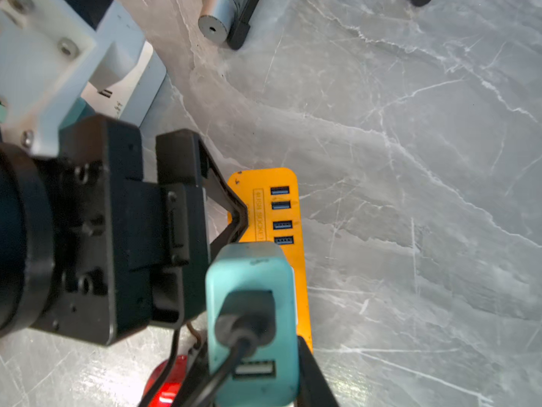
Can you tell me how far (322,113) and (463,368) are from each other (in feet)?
0.649

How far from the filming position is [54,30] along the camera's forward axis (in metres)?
0.097

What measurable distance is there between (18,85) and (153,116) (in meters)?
0.130

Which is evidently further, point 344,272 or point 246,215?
point 344,272

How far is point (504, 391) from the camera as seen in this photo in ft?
0.585

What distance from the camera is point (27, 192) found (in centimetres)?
7.1

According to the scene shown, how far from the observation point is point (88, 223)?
7.7cm

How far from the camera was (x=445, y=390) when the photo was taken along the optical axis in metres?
0.178

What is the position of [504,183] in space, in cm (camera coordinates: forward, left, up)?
(20.5, -17.5, 1.4)

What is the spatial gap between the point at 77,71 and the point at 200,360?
0.114 meters

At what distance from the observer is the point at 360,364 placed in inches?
7.13

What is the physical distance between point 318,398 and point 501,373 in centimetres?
18.9

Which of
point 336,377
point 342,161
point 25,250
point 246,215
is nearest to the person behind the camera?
point 25,250

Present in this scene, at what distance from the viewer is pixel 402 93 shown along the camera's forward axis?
21.9cm

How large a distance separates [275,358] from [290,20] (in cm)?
25.4

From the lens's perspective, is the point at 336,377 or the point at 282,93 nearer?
the point at 336,377

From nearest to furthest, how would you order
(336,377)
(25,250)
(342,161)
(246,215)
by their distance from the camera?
(25,250) → (246,215) → (336,377) → (342,161)

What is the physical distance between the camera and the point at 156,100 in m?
0.220

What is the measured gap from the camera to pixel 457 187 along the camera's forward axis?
0.670 ft

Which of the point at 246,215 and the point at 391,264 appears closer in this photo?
the point at 246,215

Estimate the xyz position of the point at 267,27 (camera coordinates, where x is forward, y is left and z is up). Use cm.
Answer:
(23.3, 0.4, 14.9)

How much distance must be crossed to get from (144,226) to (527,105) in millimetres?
290

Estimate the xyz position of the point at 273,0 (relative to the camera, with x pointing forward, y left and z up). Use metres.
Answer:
(0.238, -0.001, 0.175)
